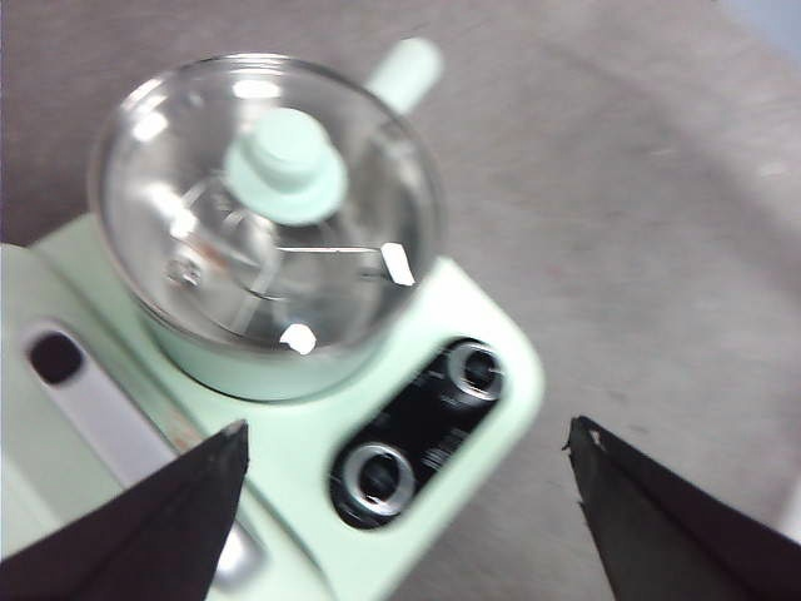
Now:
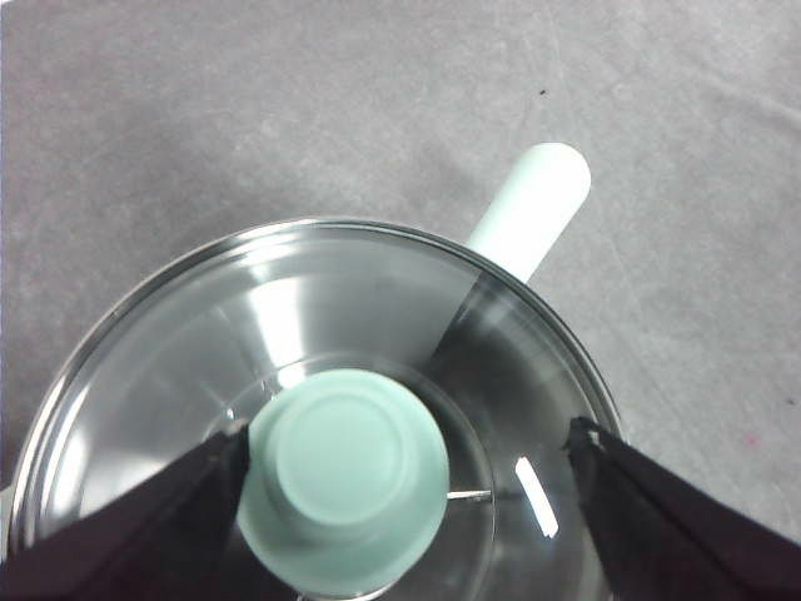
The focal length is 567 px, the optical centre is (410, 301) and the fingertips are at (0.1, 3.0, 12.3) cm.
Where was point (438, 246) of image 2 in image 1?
[340, 83]
